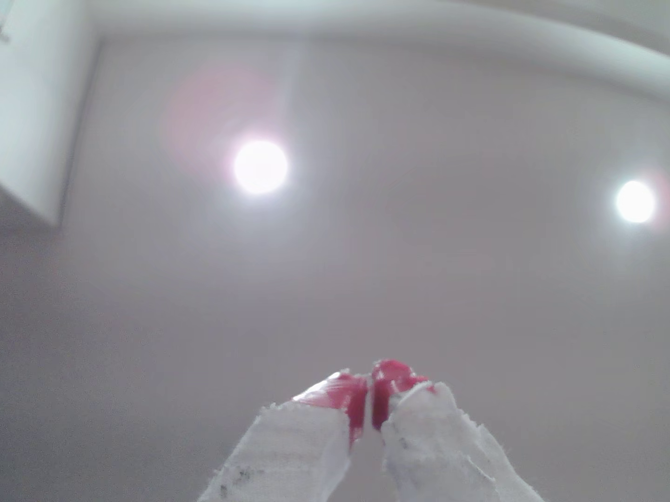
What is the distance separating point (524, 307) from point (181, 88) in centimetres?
78.5

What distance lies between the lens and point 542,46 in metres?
1.056

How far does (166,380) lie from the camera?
37.79 inches

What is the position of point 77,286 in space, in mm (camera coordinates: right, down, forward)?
(-484, 65, 991)

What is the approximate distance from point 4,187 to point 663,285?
1.251m

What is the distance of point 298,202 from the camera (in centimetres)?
103.3

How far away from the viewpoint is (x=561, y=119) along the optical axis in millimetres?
1090

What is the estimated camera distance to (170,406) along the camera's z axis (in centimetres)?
94.9

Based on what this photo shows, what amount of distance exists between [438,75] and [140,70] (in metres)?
0.610

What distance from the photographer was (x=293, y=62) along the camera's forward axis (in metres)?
1.094

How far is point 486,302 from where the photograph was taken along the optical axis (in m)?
1.001

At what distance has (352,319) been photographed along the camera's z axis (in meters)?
0.989

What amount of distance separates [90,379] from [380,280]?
563 mm

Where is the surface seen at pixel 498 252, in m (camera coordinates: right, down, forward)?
(0.301, 0.001, 1.023)

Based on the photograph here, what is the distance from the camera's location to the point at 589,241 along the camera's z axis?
3.395 feet

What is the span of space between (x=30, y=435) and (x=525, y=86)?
1237 millimetres

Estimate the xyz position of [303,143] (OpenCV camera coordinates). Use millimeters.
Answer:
(-59, -201, 1057)

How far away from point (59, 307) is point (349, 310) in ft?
1.801
